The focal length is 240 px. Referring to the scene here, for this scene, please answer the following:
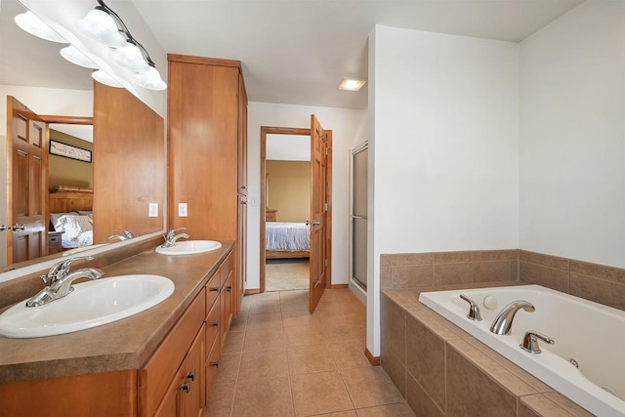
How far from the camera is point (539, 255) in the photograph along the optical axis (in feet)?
5.77

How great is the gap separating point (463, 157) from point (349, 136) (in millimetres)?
1668

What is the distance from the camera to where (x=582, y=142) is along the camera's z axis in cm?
151

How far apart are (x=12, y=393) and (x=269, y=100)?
9.86 feet

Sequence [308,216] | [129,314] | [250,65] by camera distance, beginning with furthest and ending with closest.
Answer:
[308,216], [250,65], [129,314]

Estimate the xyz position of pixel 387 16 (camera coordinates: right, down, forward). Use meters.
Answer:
(0.50, -1.28, 1.62)

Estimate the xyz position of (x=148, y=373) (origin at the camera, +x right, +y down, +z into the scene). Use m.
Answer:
(-0.42, 0.42, 0.62)

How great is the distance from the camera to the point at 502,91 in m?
1.88

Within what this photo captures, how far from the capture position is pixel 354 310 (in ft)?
8.52

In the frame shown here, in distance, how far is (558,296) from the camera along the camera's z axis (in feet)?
4.93

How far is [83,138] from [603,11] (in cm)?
283

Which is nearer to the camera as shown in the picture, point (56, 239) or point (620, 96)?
point (56, 239)

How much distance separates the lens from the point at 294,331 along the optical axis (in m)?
2.17

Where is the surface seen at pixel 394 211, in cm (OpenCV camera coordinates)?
(58, 2, 175)

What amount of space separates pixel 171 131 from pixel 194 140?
7.7 inches

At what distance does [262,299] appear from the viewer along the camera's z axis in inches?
113

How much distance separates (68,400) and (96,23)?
1536 millimetres

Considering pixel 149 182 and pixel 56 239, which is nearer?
pixel 56 239

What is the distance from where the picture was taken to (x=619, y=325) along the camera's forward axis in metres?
1.20

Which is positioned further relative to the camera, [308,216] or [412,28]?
[308,216]

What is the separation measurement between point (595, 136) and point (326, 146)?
2266 mm

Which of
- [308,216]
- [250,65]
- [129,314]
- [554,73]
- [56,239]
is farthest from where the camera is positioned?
[308,216]

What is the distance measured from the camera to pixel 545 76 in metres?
1.71
